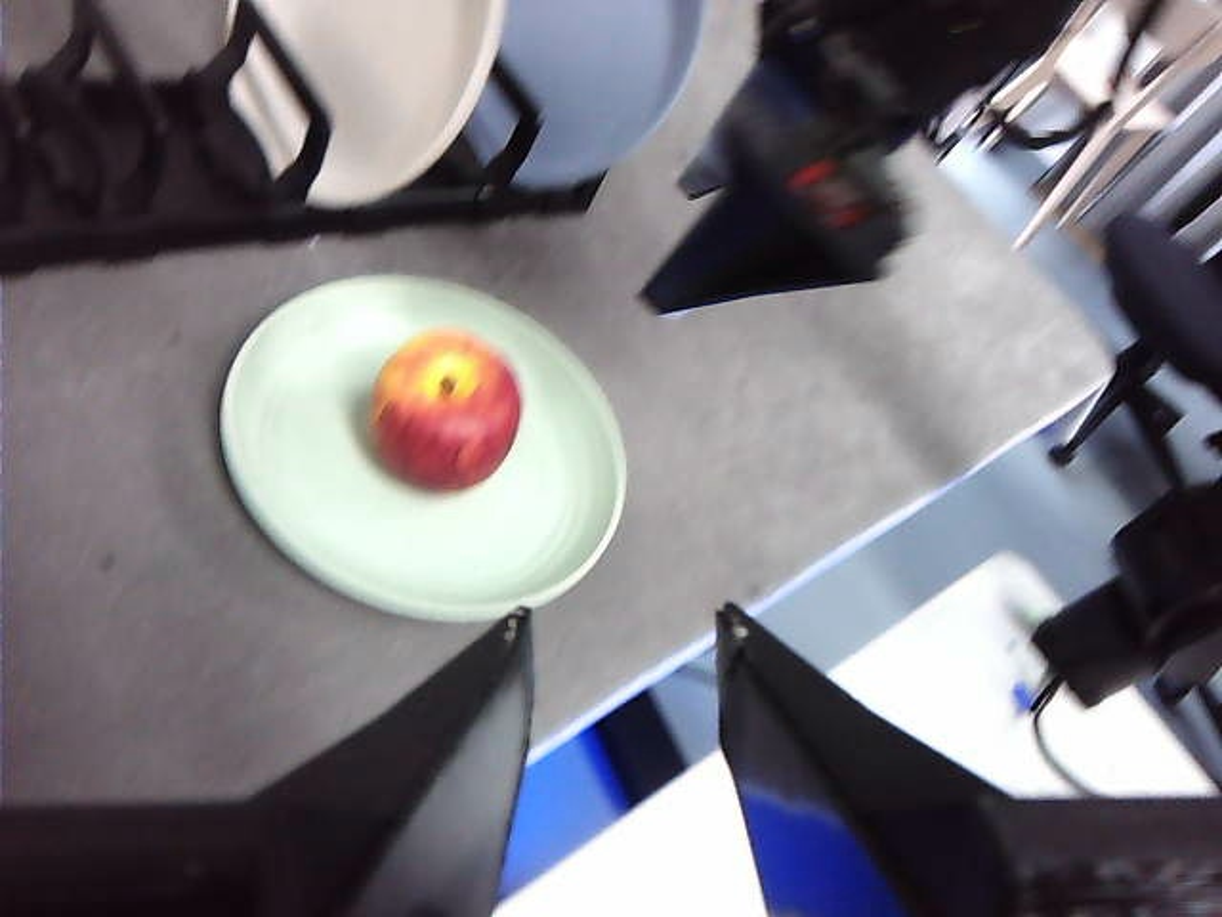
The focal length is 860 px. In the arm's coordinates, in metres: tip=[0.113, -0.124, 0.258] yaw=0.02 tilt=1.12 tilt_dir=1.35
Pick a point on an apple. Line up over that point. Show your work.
Apple: pixel (447, 400)
Spot straight below the gripper: below the image
Offset right in the image ≈ -0.002 m
Offset up in the image ≈ 0.210 m
Image right, in the arm's axes = (cos(yaw), sin(yaw)) = (cos(0.02), sin(0.02)) = (1.000, 0.020)
Image up, in the arm's axes = (-sin(yaw), cos(yaw)) = (-0.020, 1.000)
Move = offset right × image right + offset up × image up = -0.002 × (1.000, 0.020) + 0.210 × (-0.020, 1.000) = (-0.006, 0.210) m
Goal = tip + move = (0.113, -0.124) + (-0.006, 0.210) = (0.107, 0.086) m
Length of the move = √((-0.006)² + 0.210²) = 0.210 m
Lined up before moving (within 0.02 m)? 0.210 ≥ 0.02, so no
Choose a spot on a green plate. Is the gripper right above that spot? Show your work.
Green plate: pixel (499, 545)
Spot straight below the gripper: below the image
Offset right in the image ≈ 0.047 m
Offset up in the image ≈ 0.185 m
Image right, in the arm's axes = (cos(yaw), sin(yaw)) = (cos(0.02), sin(0.02)) = (1.000, 0.020)
Image up, in the arm's axes = (-sin(yaw), cos(yaw)) = (-0.020, 1.000)
Move = offset right × image right + offset up × image up = 0.047 × (1.000, 0.020) + 0.185 × (-0.020, 1.000) = (0.043, 0.186) m
Goal = tip + move = (0.113, -0.124) + (0.043, 0.186) = (0.156, 0.062) m
Length of the move = √(0.043² + 0.186²) = 0.191 m
Lined up (within 0.02 m)? 0.191 ≥ 0.02, so no
